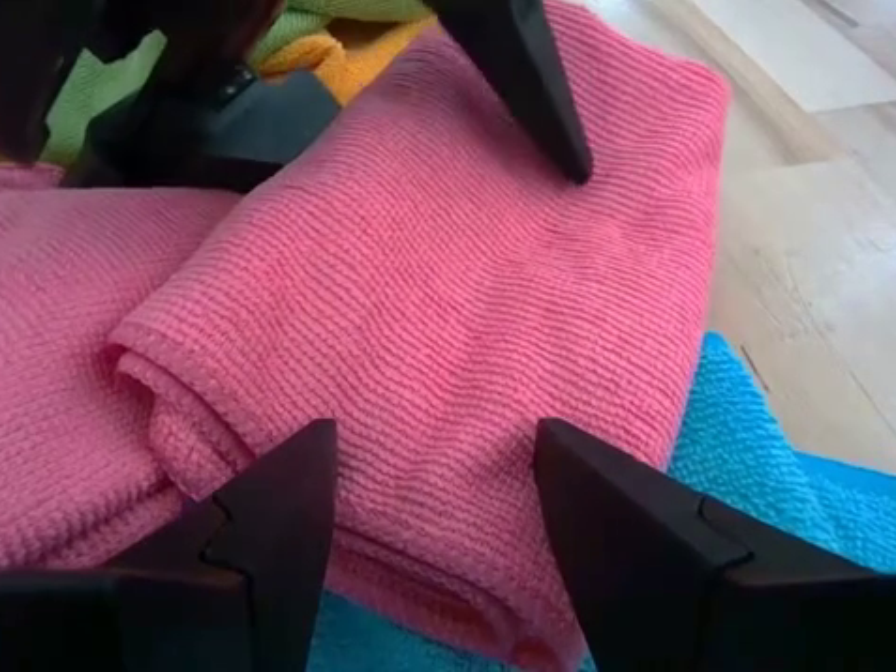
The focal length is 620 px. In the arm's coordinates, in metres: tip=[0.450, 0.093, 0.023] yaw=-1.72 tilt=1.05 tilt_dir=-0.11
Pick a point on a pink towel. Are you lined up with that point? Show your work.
Pink towel: pixel (412, 318)
Where the gripper would land if it went straight down: (445, 443)
Offset right in the image ≈ -0.004 m
Offset up in the image ≈ 0.022 m
Image right, in the arm's axes = (cos(yaw), sin(yaw)) = (cos(-1.72), sin(-1.72)) = (-0.149, -0.989)
Image up, in the arm's axes = (-sin(yaw), cos(yaw)) = (0.989, -0.149)
Move = offset right × image right + offset up × image up = -0.004 × (-0.149, -0.989) + 0.022 × (0.989, -0.149) = (0.022, 0.001) m
New position = tip + move = (0.450, 0.093) + (0.022, 0.001) = (0.472, 0.094) m
Distance to move = √(0.022² + 0.001²) = 0.022 m
Lined up (within 0.02 m)? 0.022 ≥ 0.02, so no
